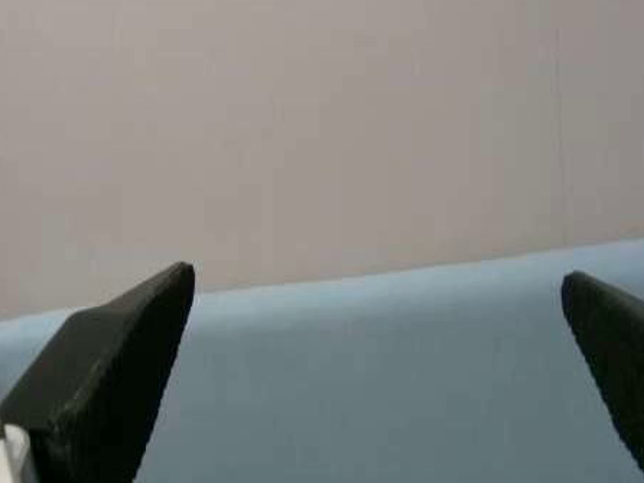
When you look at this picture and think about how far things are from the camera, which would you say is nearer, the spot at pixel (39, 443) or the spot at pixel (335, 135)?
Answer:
The spot at pixel (39, 443) sits closer.
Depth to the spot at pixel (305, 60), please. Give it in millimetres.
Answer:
Roughly 635 millimetres from the viewpoint.
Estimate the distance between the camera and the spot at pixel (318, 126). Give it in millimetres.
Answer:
About 615 millimetres from the camera.
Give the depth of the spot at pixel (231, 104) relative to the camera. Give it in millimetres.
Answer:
The spot at pixel (231, 104) sits about 652 millimetres away.
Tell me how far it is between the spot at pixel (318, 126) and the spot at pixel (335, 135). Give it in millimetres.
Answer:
My estimate is 24 millimetres.
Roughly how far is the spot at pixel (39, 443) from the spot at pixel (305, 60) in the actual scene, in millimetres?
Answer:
Just about 596 millimetres.
